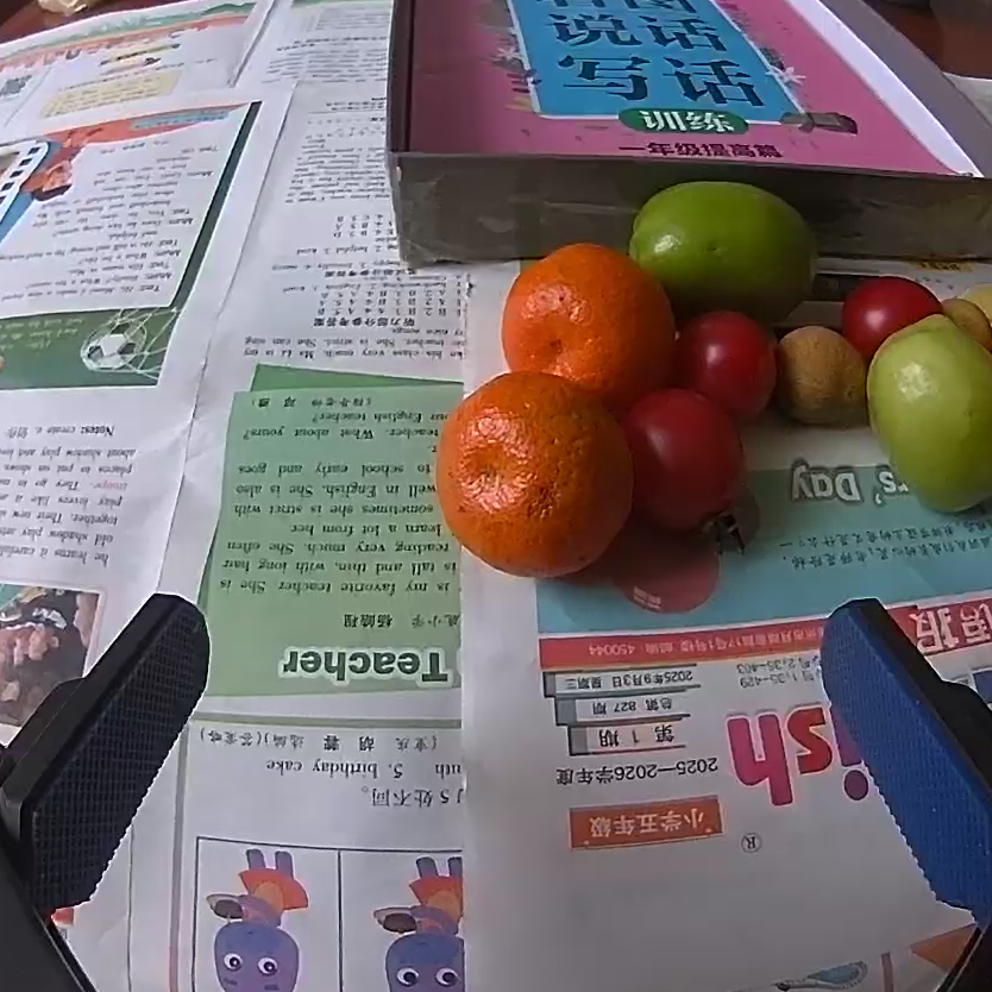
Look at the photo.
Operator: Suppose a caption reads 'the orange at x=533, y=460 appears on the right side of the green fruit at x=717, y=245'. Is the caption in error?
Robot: Yes.
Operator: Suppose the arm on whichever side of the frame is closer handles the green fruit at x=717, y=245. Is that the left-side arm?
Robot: No.
